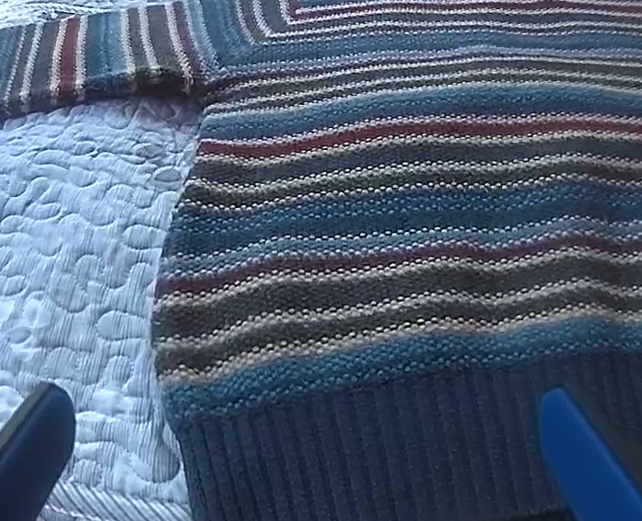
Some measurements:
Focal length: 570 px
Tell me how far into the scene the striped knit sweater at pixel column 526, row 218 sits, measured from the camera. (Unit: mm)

~320 millimetres

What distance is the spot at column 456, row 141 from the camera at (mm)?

~363 millimetres

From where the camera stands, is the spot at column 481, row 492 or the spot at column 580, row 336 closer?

The spot at column 481, row 492

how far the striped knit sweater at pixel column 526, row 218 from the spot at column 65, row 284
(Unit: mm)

~282 millimetres

